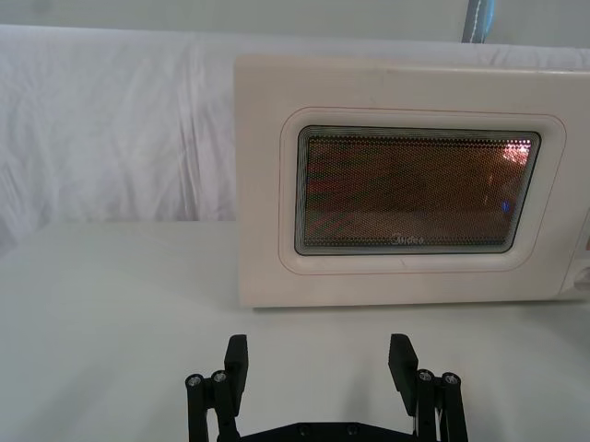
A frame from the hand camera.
The z-distance from the camera to the point at (306, 339) is 35.6 cm.
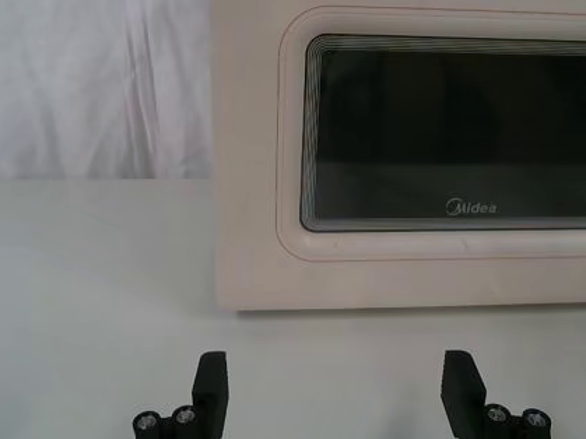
The z-distance from the camera to the point at (490, 231) is 37.1 cm.
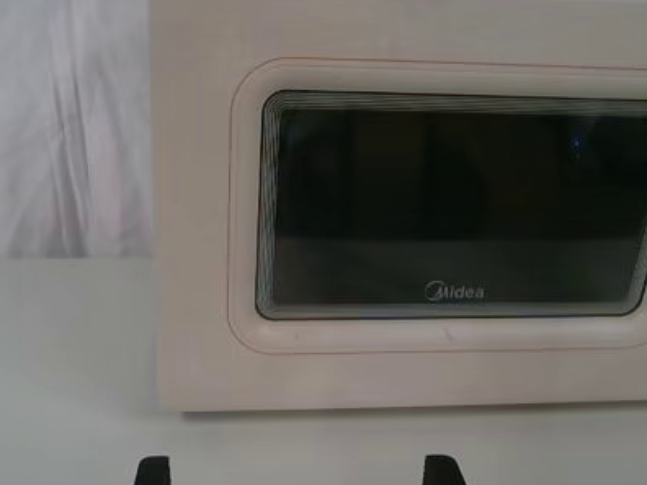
The z-distance from the camera to the point at (461, 404) is 40.0 cm.
